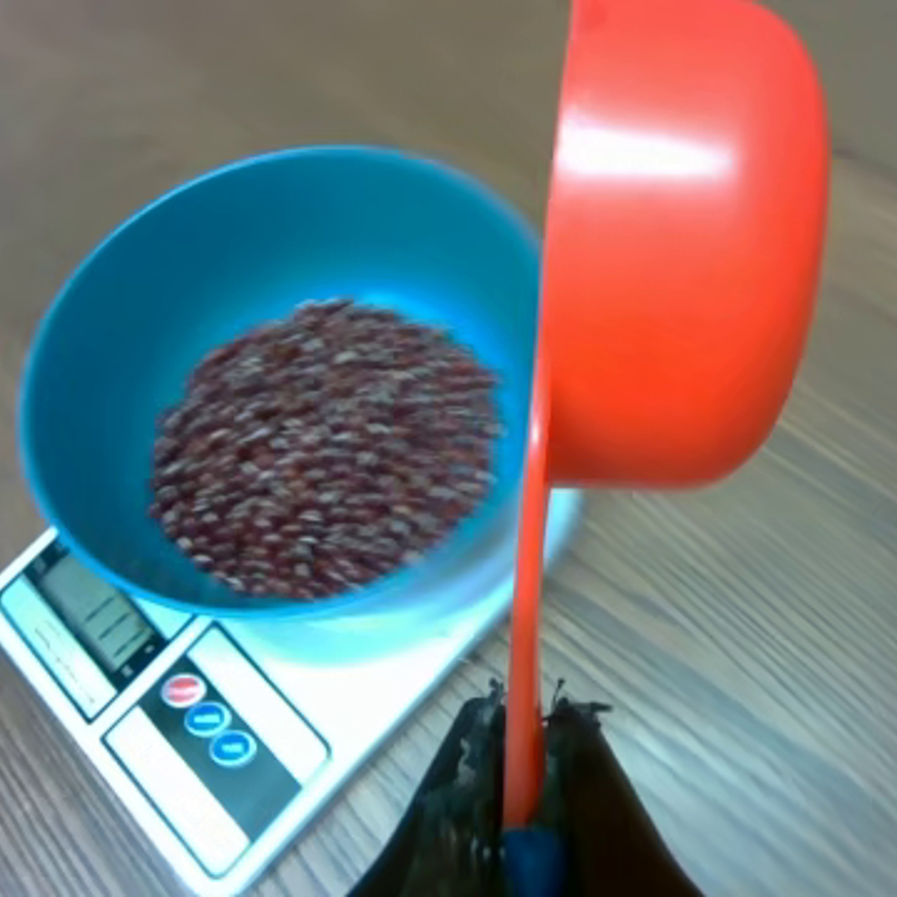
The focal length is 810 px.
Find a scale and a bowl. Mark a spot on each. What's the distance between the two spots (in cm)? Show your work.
Scale: at (223, 713), depth ≈ 28.2 cm
Bowl: at (317, 223), depth ≈ 30.4 cm
Difference across the image ≈ 18.0 cm
Depth difference = 30.4 − 28.2 = 2.2 cm
Straight-line distance = √(difference across the image² + depth difference²) = √(18.0² + 2.2²) = 18.1 cm
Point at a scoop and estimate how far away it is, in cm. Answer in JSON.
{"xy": [688, 195], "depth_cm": 9.1}
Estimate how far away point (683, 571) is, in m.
0.321
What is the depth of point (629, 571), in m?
0.322
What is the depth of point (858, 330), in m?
0.372
